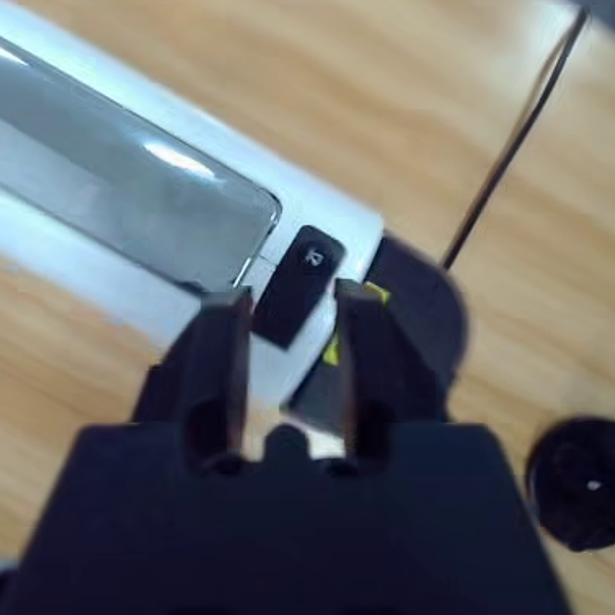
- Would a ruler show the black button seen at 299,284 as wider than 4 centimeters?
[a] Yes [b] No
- [b]
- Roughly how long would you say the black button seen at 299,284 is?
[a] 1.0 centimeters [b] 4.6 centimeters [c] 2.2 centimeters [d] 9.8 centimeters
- [b]
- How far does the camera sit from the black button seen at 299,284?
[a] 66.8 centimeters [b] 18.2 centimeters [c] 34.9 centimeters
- [b]
